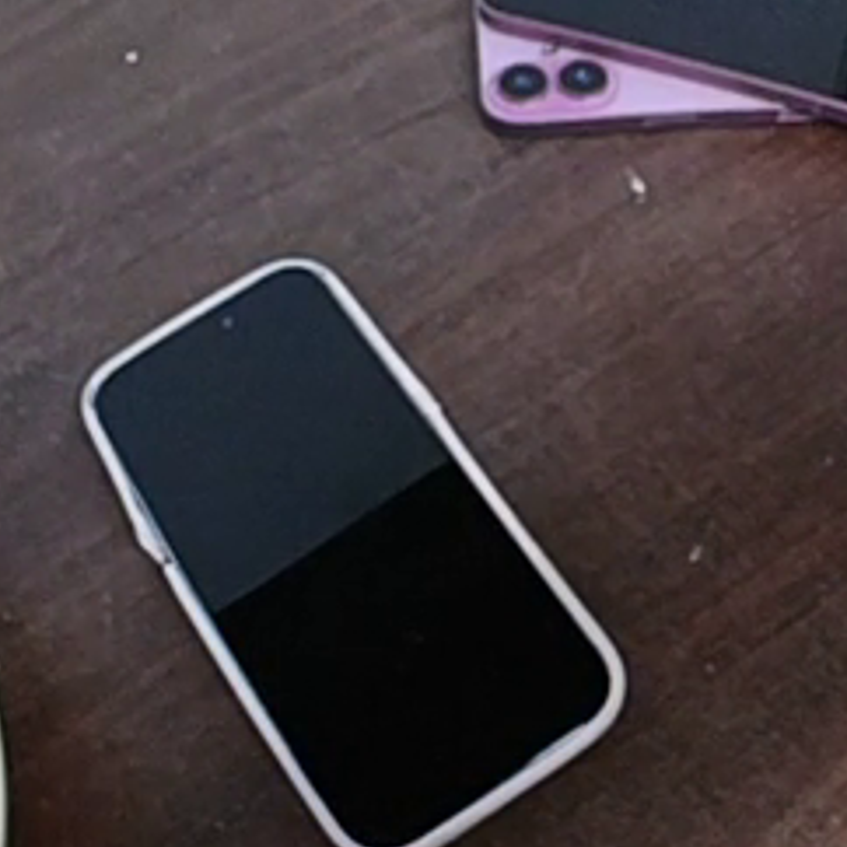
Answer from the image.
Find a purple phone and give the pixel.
(719, 19)

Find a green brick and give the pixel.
not in view

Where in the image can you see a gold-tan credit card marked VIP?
not found

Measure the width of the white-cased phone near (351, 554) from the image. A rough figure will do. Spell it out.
eight centimetres

